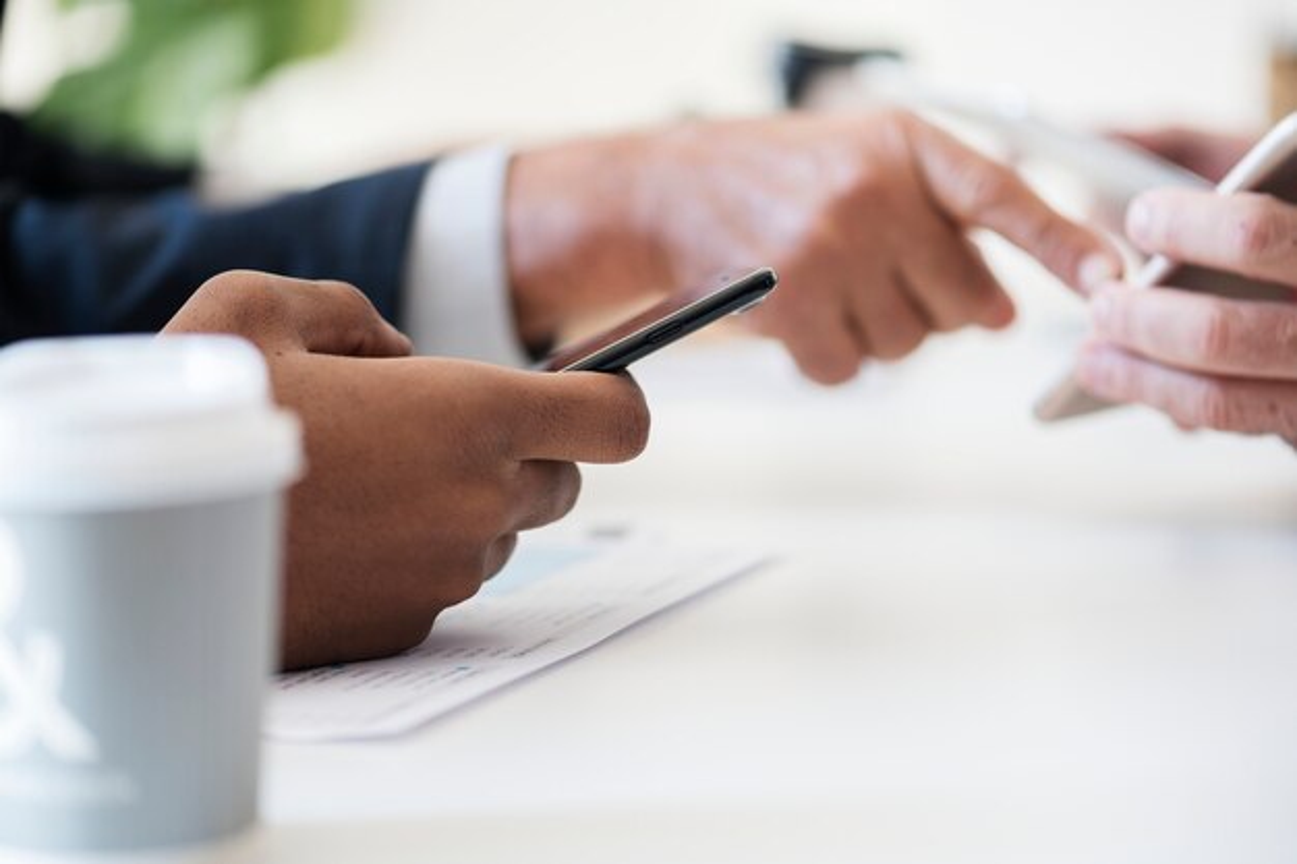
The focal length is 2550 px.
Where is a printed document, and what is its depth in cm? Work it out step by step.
Pixel: (502, 632)
Opposite edges: (266, 732), (755, 554)
Span in the image = √((755 - 266)² + (732 - 554)²) = 520 px
Physical span ≈ 18.6 cm
Distance = focal length × physical span / span in the image = 2550 × 18.6 / 520 = 91.2 cm
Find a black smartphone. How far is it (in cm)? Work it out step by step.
Pixel: (659, 326)
Opposite edges: (539, 367), (777, 278)
Span in the image = √((777 - 539)² + (367 - 278)²) = 254 px
Physical span ≈ 8.7 cm
Distance = focal length × physical span / span in the image = 2550 × 8.7 / 254 = 87.3 cm
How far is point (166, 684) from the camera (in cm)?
66.5
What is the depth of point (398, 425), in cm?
82.6
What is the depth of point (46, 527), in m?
0.655
